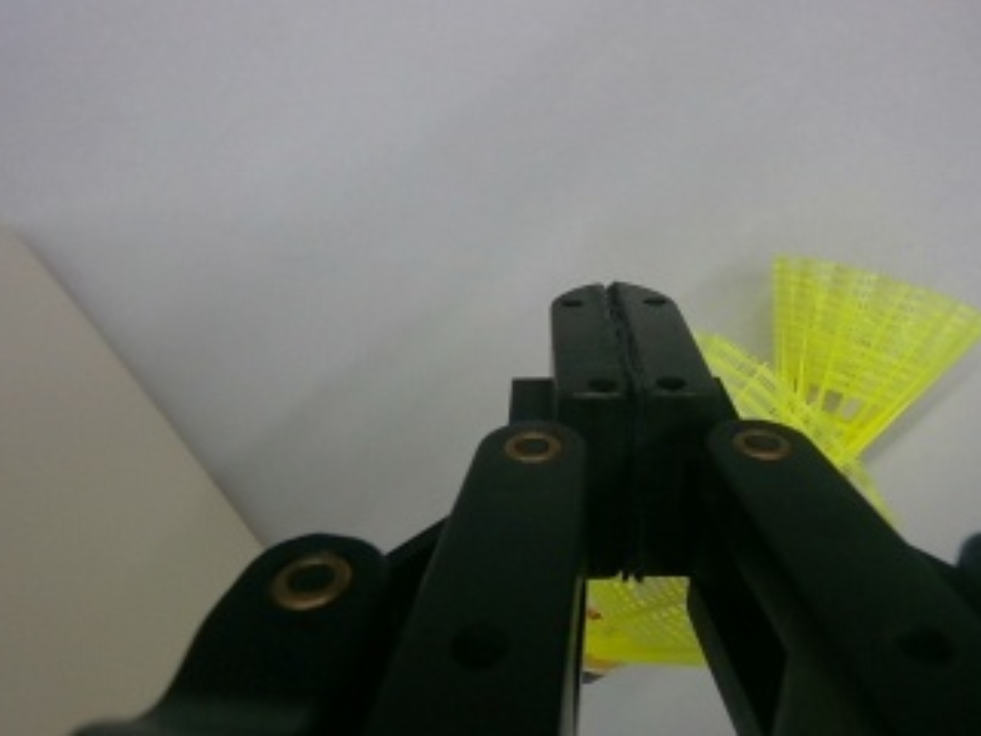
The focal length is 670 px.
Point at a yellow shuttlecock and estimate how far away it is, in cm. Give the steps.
Position in the image: (875, 332)
Edges: (798, 259), (923, 390)
Size in pixels = sqrt((923 - 798)^2 + (390 - 259)^2) = 181 px
True size: about 5.2 cm
Distance = focal length * true size / size in pixels = 670 * 5.2 / 181 = 19.2 cm
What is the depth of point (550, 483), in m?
0.074
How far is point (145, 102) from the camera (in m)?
0.239
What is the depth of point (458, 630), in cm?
5.4
